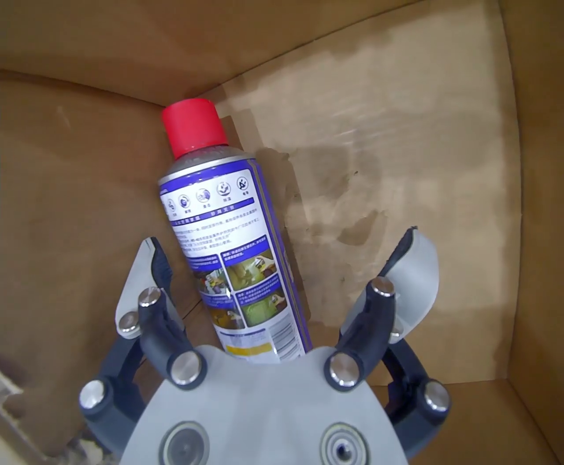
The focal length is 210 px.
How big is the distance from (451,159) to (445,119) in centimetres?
2.4

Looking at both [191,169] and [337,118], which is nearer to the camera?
[191,169]

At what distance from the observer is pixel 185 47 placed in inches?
3.80

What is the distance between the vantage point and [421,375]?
0.07 meters

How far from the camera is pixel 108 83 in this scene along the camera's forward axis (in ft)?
0.34

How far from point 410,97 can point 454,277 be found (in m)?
0.13

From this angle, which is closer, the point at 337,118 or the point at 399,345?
the point at 399,345

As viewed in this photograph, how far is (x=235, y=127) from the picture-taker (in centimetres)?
15.4

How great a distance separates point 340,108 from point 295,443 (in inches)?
6.18

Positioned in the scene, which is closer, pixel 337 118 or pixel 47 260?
pixel 47 260

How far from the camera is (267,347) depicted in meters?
0.13

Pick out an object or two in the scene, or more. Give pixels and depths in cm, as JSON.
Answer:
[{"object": "red cap", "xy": [194, 126], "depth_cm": 11.4}, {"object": "box floor", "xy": [396, 145], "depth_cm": 13.0}, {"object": "spray can", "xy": [229, 229], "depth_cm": 11.1}]

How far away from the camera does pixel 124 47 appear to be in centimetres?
8.4

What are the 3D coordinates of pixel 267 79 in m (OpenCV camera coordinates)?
(-0.005, -0.097, 0.138)

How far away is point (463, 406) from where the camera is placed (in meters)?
0.15

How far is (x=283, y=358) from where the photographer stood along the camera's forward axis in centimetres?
13.2

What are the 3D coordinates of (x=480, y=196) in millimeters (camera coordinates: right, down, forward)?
(132, -17, 125)

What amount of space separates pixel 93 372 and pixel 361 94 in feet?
0.65
